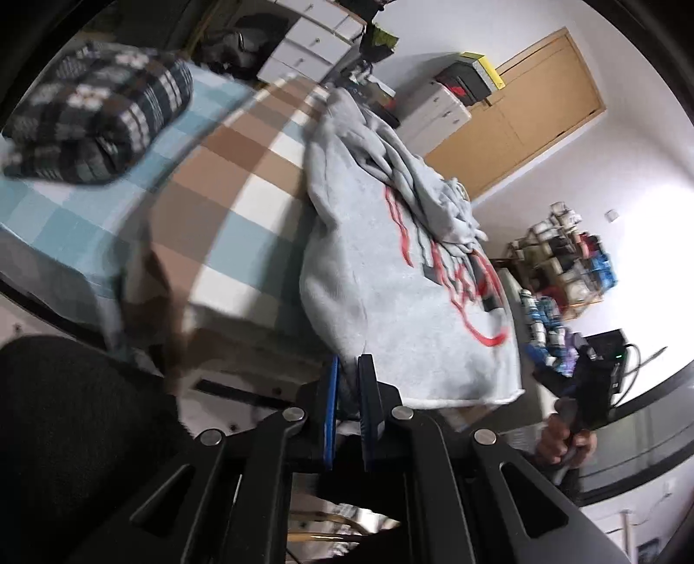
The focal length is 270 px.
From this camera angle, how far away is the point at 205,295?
155 mm

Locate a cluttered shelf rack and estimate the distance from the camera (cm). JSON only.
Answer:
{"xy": [564, 255], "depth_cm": 113.1}

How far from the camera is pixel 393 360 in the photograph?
0.710ft

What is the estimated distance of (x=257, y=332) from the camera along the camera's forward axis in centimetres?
17.9

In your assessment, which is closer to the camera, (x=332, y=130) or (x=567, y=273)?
(x=332, y=130)

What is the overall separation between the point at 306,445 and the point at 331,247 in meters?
0.152

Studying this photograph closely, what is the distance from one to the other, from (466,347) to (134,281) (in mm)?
380

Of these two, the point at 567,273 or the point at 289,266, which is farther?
the point at 567,273

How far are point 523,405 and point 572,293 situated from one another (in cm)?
107.9

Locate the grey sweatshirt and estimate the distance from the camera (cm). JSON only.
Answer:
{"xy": [391, 286], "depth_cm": 26.3}

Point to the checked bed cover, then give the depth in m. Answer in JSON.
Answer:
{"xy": [243, 174], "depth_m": 0.222}

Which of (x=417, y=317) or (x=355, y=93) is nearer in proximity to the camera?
(x=417, y=317)

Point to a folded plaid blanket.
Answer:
(95, 125)

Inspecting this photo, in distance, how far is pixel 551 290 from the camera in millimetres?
1215

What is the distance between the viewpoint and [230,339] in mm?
184

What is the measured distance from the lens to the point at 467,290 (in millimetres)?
423

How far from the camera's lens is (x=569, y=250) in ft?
3.642

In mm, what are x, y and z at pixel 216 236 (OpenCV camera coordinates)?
(-96, -45, 177)

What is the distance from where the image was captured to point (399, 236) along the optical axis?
0.339 meters

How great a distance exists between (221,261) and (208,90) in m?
0.477

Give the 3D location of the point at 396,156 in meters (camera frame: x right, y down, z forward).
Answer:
(0.083, -0.236, 0.400)
